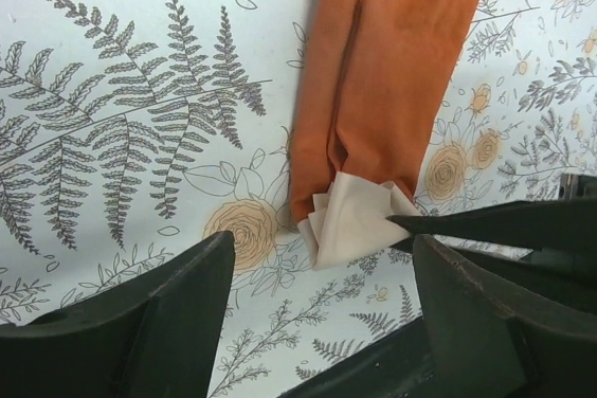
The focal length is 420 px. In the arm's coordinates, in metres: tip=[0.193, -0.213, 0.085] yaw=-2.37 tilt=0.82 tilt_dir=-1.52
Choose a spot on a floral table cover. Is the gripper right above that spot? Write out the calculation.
Floral table cover: at (149, 52)
Going straight down, the gripper lands at: (243, 197)
Gap right in the picture ≈ -0.036 m
Gap up in the picture ≈ 0.067 m
Picture right, in the arm's axes = (cos(yaw), sin(yaw)) = (cos(-2.37), sin(-2.37)) = (-0.717, -0.697)
Picture up, in the arm's axes = (-sin(yaw), cos(yaw)) = (0.697, -0.717)
Move = gap right * picture right + gap up * picture up = -0.036 * (-0.717, -0.697) + 0.067 * (0.697, -0.717) = (0.073, -0.023) m
New position = tip + move = (0.193, -0.213) + (0.073, -0.023) = (0.266, -0.236) m
Length of the move = sqrt(0.073^2 + (-0.023)^2) = 0.077 m
Lined up (within 0.02 m)? 0.077 >= 0.02, so no
